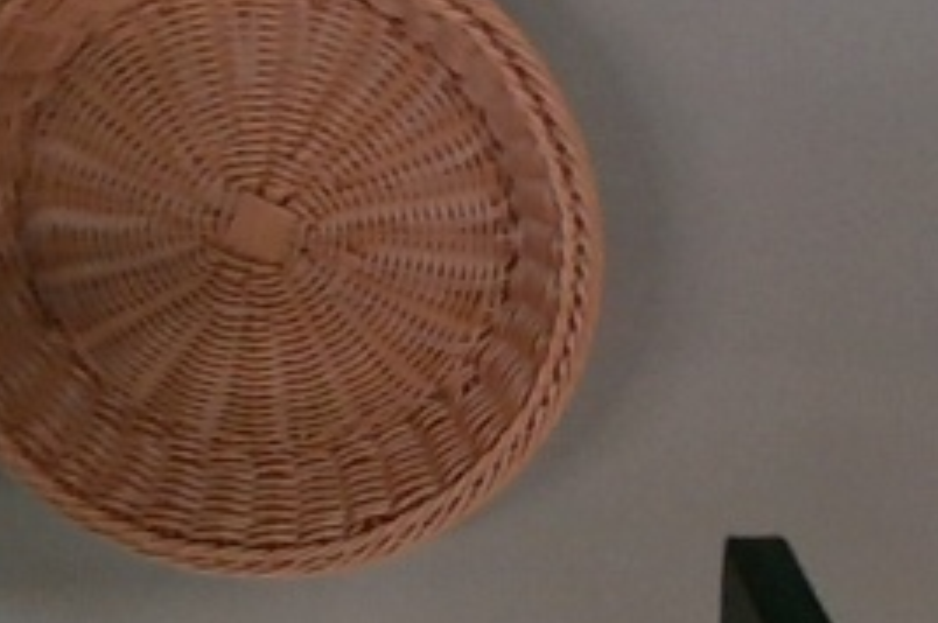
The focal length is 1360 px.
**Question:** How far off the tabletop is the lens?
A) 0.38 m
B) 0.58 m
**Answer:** B

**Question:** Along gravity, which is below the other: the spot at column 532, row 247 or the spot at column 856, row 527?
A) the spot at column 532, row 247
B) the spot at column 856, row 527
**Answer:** B

